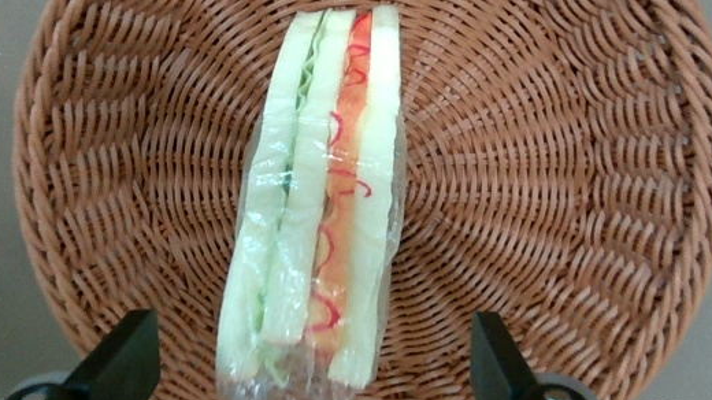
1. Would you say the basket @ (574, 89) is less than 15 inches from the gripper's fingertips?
Yes
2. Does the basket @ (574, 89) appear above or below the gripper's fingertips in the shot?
Above
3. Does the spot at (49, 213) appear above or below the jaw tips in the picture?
Above
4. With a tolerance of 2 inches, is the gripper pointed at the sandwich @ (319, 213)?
Yes
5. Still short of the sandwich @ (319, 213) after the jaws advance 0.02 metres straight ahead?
No
